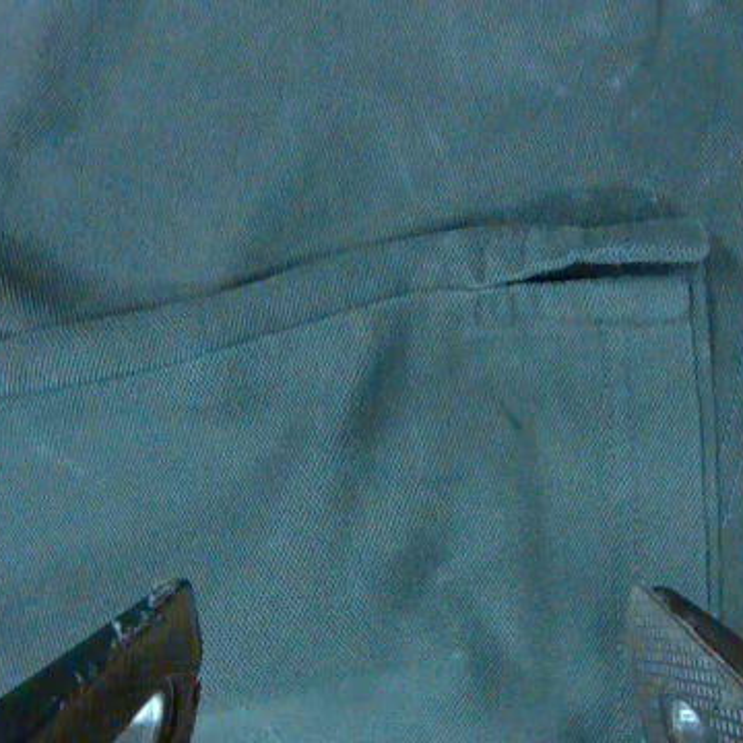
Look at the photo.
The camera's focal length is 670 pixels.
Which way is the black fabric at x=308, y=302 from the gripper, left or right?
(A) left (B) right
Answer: A
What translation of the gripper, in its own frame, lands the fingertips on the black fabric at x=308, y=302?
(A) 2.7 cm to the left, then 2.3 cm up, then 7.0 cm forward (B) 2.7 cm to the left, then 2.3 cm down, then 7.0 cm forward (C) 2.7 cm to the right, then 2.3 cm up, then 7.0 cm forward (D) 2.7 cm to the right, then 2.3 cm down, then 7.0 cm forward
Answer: A
